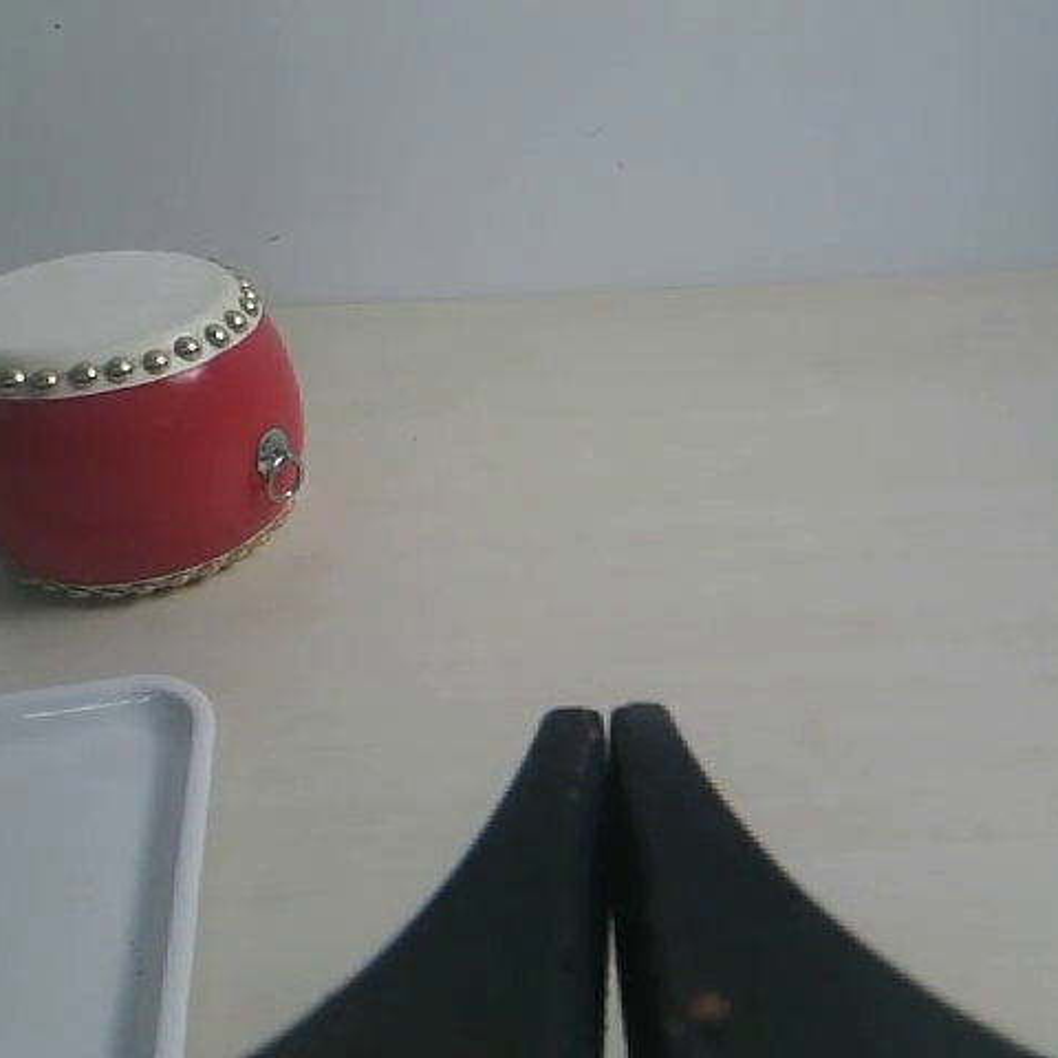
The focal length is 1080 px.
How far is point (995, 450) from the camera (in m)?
0.522
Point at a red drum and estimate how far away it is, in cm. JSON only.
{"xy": [109, 417], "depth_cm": 38.4}
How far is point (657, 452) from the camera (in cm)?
52.5
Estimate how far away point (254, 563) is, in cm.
45.4
